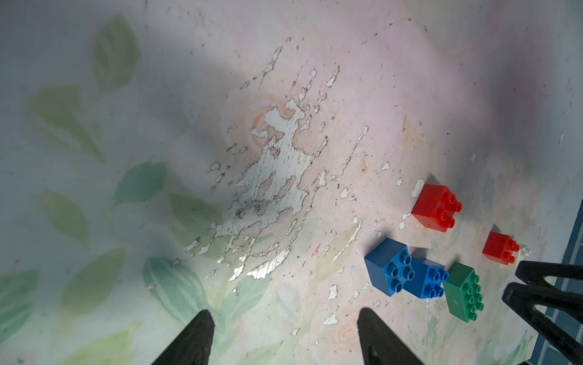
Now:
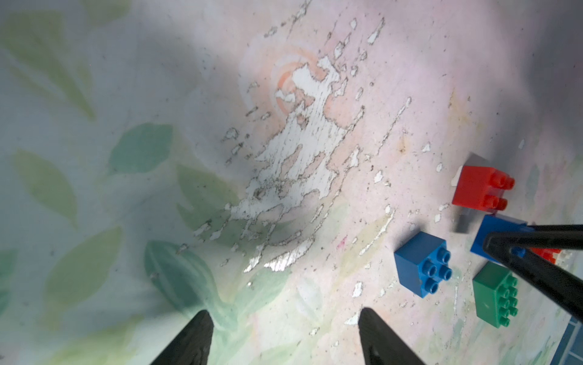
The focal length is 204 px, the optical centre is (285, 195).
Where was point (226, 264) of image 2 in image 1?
[214, 274]
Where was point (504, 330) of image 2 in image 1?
[478, 325]
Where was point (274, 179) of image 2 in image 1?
[253, 200]
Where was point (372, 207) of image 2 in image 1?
[341, 219]
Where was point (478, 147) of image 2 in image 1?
[433, 162]
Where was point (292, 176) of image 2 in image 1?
[268, 197]
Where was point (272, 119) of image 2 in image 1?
[249, 152]
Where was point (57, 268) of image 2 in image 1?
[71, 283]
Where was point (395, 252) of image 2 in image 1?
[365, 257]
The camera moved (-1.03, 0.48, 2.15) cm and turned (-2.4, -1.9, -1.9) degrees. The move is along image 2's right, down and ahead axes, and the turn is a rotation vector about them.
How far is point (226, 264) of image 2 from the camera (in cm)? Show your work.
Same point in image 1: (214, 274)
Lens distortion: small
Corrected for the turn = (214, 274) rotated by (2.4, 1.9, 1.9) degrees = (220, 261)
Shift in x = 220 - 226 = -6 px, too small to triangulate
Depth ≈ 10.4 cm
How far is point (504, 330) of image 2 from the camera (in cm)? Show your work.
Same point in image 1: (478, 325)
Lens distortion: small, but non-square pixels can throw off triangulation
Depth ≈ 29.2 cm
